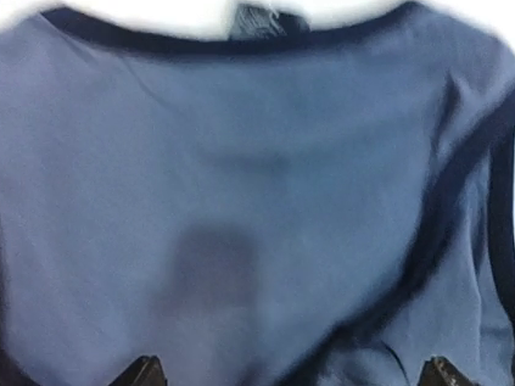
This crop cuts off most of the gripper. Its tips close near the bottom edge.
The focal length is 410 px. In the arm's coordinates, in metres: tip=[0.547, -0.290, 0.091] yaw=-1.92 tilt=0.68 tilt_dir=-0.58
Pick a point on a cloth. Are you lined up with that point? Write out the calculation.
Cloth: pixel (273, 216)
Where the gripper would land if it went straight down: (256, 327)
Gap right in the image ≈ 0.008 m
Gap up in the image ≈ 0.052 m
Image right, in the arm's axes = (cos(yaw), sin(yaw)) = (cos(-1.92), sin(-1.92)) = (-0.342, -0.940)
Image up, in the arm's axes = (-sin(yaw), cos(yaw)) = (0.940, -0.342)
Move = gap right * image right + gap up * image up = 0.008 * (-0.342, -0.940) + 0.052 * (0.940, -0.342) = (0.046, -0.025) m
Goal = tip + move = (0.547, -0.290) + (0.046, -0.025) = (0.593, -0.315) m
Distance to move = sqrt(0.046^2 + (-0.025)^2) = 0.052 m
Lined up (within 0.02 m)? 0.052 >= 0.02, so no
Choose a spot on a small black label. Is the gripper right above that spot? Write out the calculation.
Small black label: pixel (257, 21)
Where the gripper would land if it went straight down: (256, 327)
Gap right in the image ≈ -0.003 m
Gap up in the image ≈ 0.153 m
Image right, in the arm's axes = (cos(yaw), sin(yaw)) = (cos(-1.92), sin(-1.92)) = (-0.342, -0.940)
Image up, in the arm's axes = (-sin(yaw), cos(yaw)) = (0.940, -0.342)
Move = gap right * image right + gap up * image up = -0.003 * (-0.342, -0.940) + 0.153 * (0.940, -0.342) = (0.145, -0.050) m
Goal = tip + move = (0.547, -0.290) + (0.145, -0.050) = (0.692, -0.340) m
Distance to move = sqrt(0.145^2 + (-0.050)^2) = 0.153 m
Lined up (within 0.02 m)? 0.153 >= 0.02, so no
